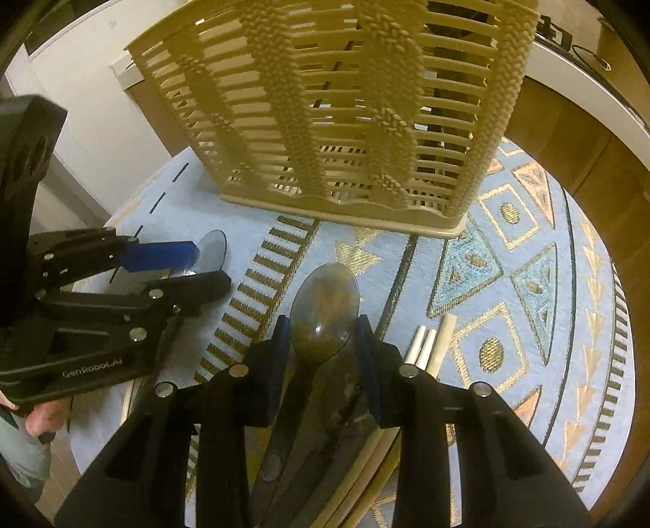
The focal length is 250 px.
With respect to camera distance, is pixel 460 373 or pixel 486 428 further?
pixel 460 373

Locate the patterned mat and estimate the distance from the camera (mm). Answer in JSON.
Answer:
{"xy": [528, 260], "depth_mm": 124}

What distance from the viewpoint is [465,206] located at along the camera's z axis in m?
0.116

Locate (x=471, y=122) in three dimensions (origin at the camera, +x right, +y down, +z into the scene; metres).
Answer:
(0.056, -0.054, 0.071)

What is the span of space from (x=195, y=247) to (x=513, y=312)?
209 millimetres

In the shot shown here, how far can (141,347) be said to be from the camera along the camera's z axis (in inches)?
2.87

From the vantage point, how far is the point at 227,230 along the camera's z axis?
0.172 metres

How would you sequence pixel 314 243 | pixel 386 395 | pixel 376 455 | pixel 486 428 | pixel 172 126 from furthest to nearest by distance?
pixel 172 126 > pixel 314 243 > pixel 376 455 > pixel 386 395 > pixel 486 428

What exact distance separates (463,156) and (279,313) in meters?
0.123

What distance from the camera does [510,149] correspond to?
0.543 ft

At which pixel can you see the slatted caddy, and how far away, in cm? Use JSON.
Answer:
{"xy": [345, 109], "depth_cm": 8.2}

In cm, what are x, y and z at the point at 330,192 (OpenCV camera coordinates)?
(0.4, -4.0, 13.6)

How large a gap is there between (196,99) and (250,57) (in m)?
0.043

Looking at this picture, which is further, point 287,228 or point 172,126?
point 172,126

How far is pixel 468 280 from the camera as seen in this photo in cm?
12.8

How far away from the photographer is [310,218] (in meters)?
0.162

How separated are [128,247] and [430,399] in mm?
173

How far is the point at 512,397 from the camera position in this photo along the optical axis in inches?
3.72

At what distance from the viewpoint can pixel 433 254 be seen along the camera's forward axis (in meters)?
0.139
